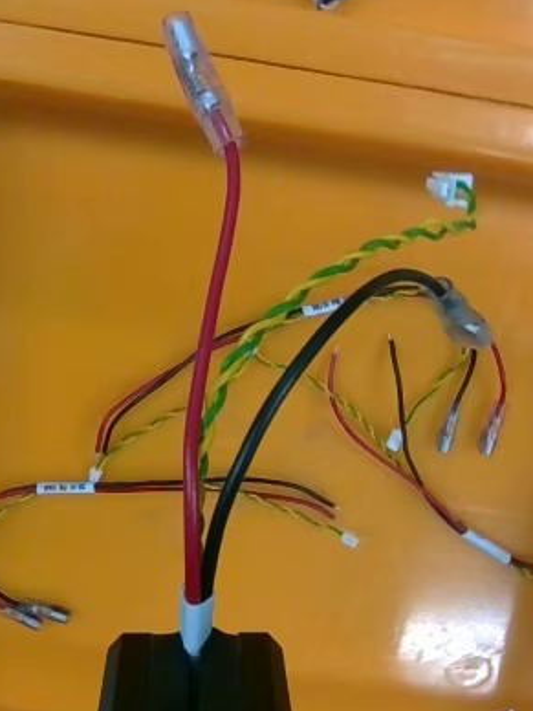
Question: Work out how far pixel (436, 244) is from pixel (112, 464). Use m. Roughly is fine.
Answer: Around 0.15 m

Question: How much distance separates the camera from pixel (499, 229) (m)? Roughly is fine.
Answer: Around 0.28 m

Question: From this vantage point, how far off is pixel (526, 180) (m)? Roughly is fine.
Answer: Around 0.27 m

Question: which of pixel (174, 244) and pixel (156, 611) does the camera see from farther away
Answer: Pixel (156, 611)

Question: Give the depth of pixel (112, 464) relative to the camera. Use m. Roughly is fine.
Answer: Around 0.29 m

Question: Tell me the distance from the camera to pixel (436, 244). Use m. Roughly is fine.
Answer: Around 0.28 m

Question: What depth does the camera see pixel (319, 369) at (m)? Roughly is fine.
Answer: Around 0.29 m

